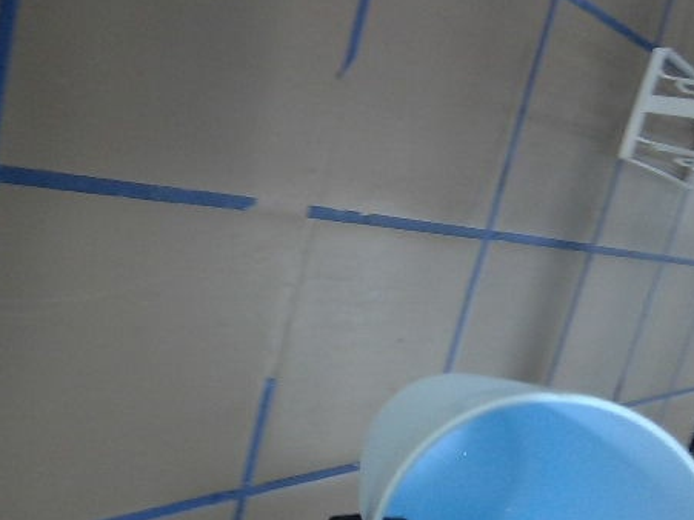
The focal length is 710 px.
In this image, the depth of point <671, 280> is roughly 44.6 inches.
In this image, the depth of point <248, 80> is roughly 18.9 inches.
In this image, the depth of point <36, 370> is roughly 16.6 inches.
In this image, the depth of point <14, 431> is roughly 16.5 inches.
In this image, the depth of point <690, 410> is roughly 55.1 inches.
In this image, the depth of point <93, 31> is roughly 15.6 inches.
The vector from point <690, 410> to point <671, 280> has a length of 15.9 inches.
